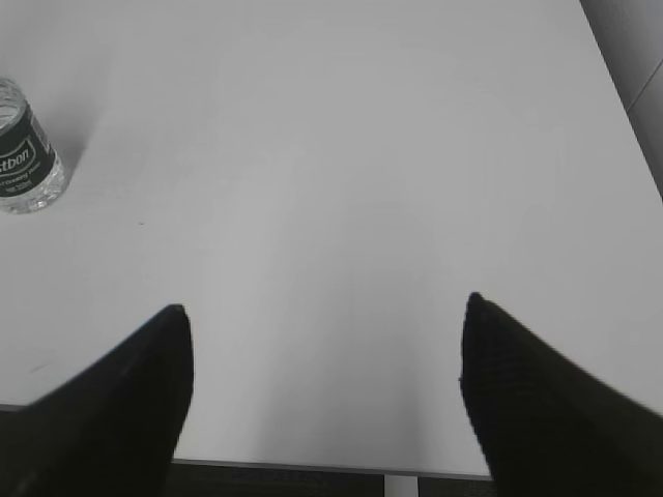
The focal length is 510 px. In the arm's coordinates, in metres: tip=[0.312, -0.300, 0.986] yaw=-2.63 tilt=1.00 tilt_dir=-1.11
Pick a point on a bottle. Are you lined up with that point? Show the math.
Bottle: at (33, 173)
Where the gripper would land if lowered straight down: (298, 471)
Gap right in the picture ~ -0.190 m
Gap up in the picture ~ 0.189 m
Picture right, in the arm's axes = (cos(yaw), sin(yaw)) = (cos(-2.63), sin(-2.63)) = (-0.872, -0.490)
Picture up, in the arm's axes = (-sin(yaw), cos(yaw)) = (0.490, -0.872)
Move = gap right * picture right + gap up * picture up = -0.190 * (-0.872, -0.490) + 0.189 * (0.490, -0.872) = (0.258, -0.072) m
Goal = tip + move = (0.312, -0.300) + (0.258, -0.072) = (0.570, -0.372) m
Distance to move = sqrt(0.258**2 + (-0.072)**2) = 0.268 m
Lined up (within 0.02 m)? 0.268 >= 0.02, so no
